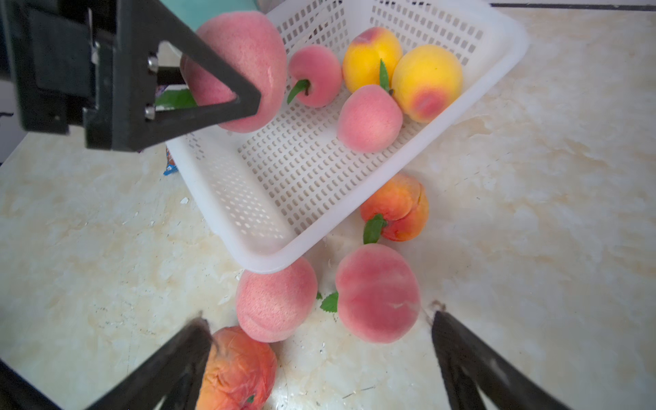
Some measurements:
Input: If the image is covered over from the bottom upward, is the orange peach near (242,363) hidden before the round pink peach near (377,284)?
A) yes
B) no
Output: A
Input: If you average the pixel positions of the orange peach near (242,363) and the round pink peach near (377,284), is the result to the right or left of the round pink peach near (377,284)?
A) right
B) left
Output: B
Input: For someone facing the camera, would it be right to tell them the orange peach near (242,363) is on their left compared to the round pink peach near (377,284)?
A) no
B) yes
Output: A
